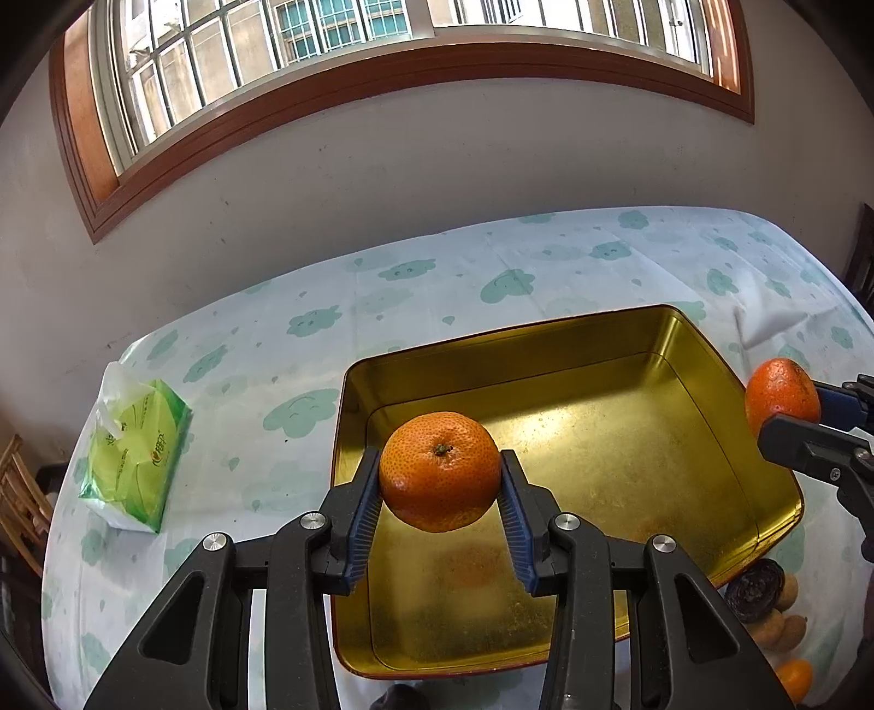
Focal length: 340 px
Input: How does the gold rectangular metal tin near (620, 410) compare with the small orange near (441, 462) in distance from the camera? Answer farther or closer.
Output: farther
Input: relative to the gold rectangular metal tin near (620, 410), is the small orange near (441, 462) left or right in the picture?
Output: left
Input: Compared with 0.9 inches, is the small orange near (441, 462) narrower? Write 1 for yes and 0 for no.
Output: 0
